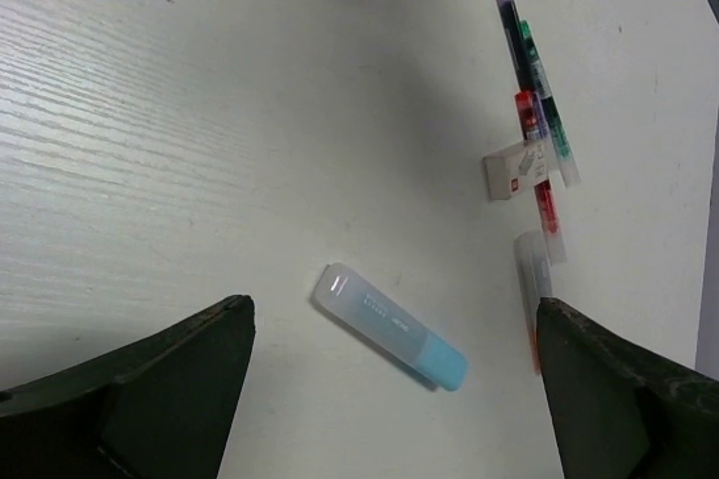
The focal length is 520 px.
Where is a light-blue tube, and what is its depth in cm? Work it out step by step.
Position in the image: (389, 344)
Edges: (380, 347), (404, 311)
Apparent size = sqrt((404 - 380)**2 + (347 - 311)**2) = 43 px
Real size ~ 2.3 cm
Distance = focal length * real size / apparent size = 520 * 2.3 / 43 = 27.8 cm
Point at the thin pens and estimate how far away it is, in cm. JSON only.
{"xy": [534, 74], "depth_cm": 37.7}
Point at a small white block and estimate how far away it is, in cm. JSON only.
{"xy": [517, 173], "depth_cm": 35.3}
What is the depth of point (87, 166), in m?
0.180
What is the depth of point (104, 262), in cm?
18.6
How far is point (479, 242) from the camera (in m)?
0.350
